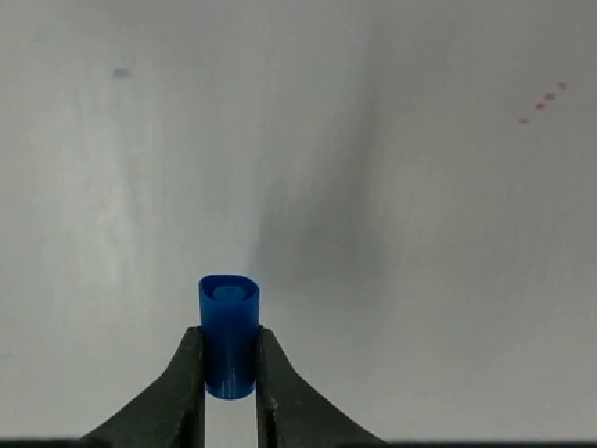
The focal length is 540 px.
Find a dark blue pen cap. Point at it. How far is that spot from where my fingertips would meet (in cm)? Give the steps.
Where the fingertips would meet: pixel (231, 343), depth ≈ 14.9 cm
Dark blue pen cap: pixel (227, 297), depth ≈ 13.8 cm
Ahead = object depth − fingertip depth = 13.8 − 14.9 = -1.1 cm
Right of the fingertips ≈ -0.1 cm
Down from the fingertips ≈ -1.3 cm
Straight-line distance = √(ahead² + right² + down²) = √((-1.1)² + (-0.1)² + (-1.3)²) = 1.7 cm
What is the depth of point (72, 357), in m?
0.206
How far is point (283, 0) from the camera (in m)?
0.151
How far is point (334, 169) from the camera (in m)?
0.166
